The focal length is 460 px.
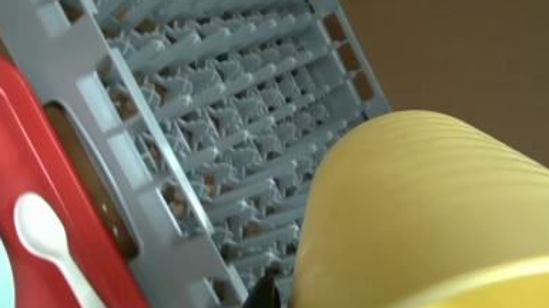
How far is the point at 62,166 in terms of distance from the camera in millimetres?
378

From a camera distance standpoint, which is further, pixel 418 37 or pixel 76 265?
pixel 418 37

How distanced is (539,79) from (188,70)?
2.202 ft

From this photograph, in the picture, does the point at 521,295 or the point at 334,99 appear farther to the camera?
the point at 334,99

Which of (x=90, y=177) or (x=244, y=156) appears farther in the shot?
(x=244, y=156)

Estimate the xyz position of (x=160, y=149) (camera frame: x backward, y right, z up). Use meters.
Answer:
(-0.345, -0.084, 0.004)

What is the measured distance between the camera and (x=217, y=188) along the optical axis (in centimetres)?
50.6

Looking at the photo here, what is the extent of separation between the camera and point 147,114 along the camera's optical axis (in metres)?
0.35

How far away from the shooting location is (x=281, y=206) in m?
0.58

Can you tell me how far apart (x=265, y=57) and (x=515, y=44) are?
505 mm

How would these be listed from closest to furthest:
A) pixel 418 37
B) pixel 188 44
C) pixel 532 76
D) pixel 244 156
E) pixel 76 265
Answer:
pixel 76 265 < pixel 188 44 < pixel 244 156 < pixel 532 76 < pixel 418 37

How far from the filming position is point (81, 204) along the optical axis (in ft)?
1.25

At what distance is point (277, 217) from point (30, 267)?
26.0 centimetres

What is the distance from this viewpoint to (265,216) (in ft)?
1.81

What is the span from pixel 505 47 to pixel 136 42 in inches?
27.26

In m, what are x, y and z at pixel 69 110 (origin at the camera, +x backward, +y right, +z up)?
(-0.379, -0.166, 0.036)

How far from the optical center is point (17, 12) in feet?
1.21

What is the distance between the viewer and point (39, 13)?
0.36 meters

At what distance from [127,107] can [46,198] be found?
0.312ft

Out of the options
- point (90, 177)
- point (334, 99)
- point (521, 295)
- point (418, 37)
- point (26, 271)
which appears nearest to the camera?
point (521, 295)

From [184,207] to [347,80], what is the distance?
43.3cm

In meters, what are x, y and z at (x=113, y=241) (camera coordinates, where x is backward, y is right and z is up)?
(-0.403, -0.137, -0.075)

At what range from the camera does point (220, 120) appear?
547 mm
